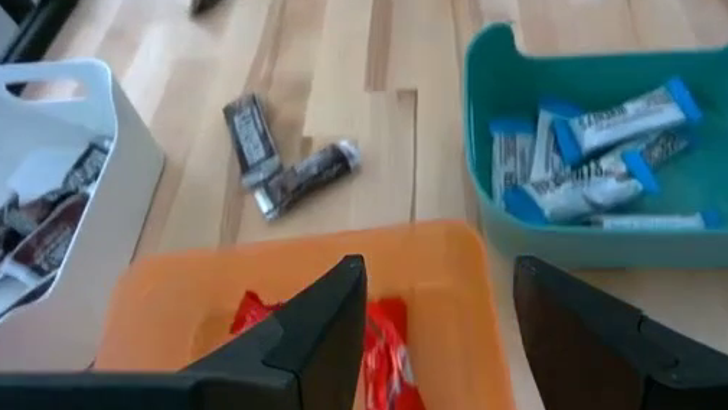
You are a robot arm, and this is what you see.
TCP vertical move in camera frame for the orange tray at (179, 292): down
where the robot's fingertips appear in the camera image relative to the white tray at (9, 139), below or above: below
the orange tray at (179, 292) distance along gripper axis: 12.1 cm
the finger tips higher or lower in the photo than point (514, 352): higher
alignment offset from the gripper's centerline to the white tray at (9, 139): 30.5 cm left / 2.5 cm down
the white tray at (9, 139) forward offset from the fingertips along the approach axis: 24.3 cm
